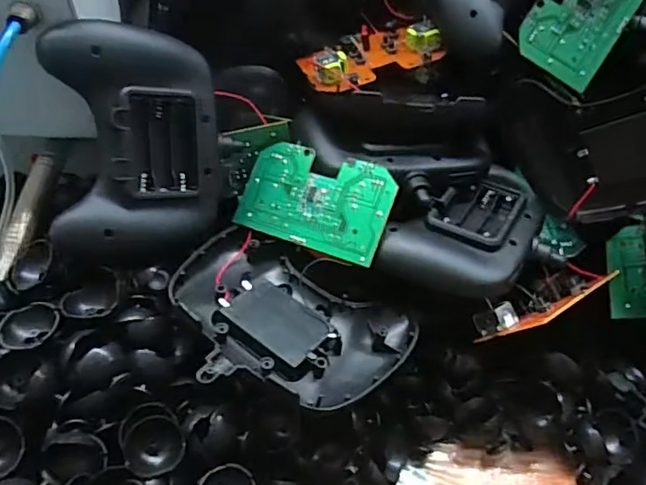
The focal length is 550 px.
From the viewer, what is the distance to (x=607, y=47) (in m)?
0.341

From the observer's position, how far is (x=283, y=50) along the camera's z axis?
365mm

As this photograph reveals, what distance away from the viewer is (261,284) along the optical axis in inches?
11.81

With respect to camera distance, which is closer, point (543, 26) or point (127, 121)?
point (127, 121)

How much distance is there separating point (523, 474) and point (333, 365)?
0.126 metres

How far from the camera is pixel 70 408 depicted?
261mm

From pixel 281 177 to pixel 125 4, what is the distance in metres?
0.155

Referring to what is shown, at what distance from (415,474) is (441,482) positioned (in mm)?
14

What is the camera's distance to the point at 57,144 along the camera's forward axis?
0.348 metres

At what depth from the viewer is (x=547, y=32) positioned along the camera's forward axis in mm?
337

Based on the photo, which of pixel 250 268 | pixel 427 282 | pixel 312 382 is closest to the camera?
pixel 312 382

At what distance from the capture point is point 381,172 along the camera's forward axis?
0.297 metres

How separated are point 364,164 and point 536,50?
13.9 cm

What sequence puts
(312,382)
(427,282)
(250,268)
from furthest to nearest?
(250,268), (427,282), (312,382)

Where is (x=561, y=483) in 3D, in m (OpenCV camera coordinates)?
(0.130, 0.132, 0.299)

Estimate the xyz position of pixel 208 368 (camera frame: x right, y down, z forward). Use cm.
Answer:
(-5.2, 5.7, 24.7)

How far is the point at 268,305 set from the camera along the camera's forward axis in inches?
11.39

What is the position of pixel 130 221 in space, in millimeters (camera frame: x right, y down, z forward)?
(-101, -11, 288)

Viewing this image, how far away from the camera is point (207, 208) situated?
0.316m

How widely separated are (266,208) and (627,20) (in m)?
0.251

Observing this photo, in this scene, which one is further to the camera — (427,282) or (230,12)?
(230,12)

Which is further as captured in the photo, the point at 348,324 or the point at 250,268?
the point at 250,268

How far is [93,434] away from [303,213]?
0.507 ft
